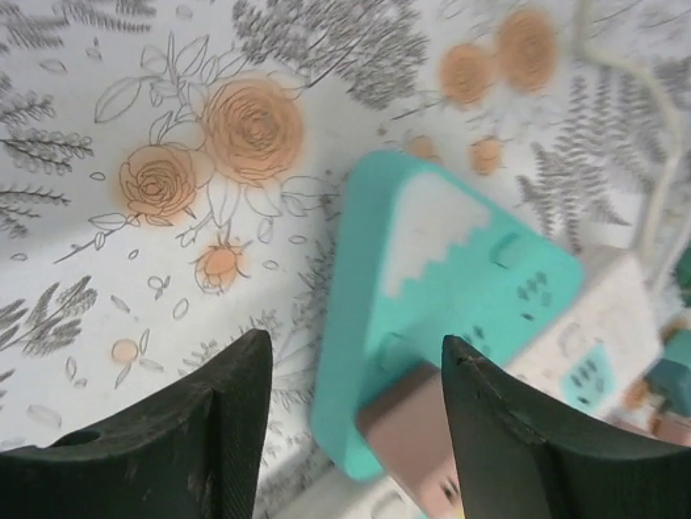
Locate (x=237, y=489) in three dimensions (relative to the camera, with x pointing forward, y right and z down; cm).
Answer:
(10.8, -2.3, 4.9)

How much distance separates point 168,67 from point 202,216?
5.4 centimetres

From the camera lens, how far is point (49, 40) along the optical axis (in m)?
0.170

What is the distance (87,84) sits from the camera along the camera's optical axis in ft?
0.579

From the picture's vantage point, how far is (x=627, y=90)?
0.966 ft

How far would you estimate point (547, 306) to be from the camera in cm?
24.9

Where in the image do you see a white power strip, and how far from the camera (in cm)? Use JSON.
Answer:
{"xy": [606, 330], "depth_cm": 27.2}

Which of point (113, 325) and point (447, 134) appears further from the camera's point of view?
point (447, 134)

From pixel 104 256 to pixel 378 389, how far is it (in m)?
0.114

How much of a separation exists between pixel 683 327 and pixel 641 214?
0.103 meters

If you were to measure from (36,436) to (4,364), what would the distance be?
3.0cm

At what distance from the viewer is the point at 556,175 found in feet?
0.919

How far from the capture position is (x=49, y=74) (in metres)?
0.171

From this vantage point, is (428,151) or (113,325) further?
(428,151)

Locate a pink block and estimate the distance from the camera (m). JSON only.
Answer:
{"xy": [415, 442], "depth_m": 0.181}

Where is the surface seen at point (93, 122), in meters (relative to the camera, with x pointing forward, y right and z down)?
(0.179, -0.087, -0.047)

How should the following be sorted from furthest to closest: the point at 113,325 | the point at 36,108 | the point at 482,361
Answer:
1. the point at 113,325
2. the point at 36,108
3. the point at 482,361

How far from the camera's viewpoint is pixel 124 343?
194 mm

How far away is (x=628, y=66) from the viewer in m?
0.292
